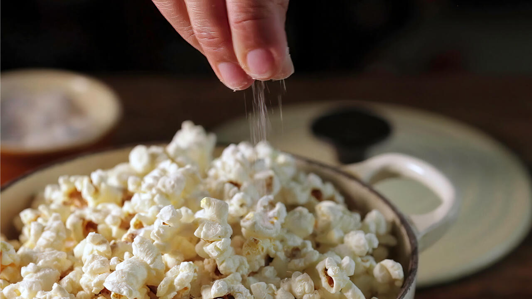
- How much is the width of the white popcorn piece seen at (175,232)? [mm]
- 24 mm
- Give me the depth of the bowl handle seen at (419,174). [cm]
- 46.9 cm
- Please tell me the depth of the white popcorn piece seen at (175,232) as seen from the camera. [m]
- 0.393 m
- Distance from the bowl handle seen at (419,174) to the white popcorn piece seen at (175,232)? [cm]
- 14.5 cm
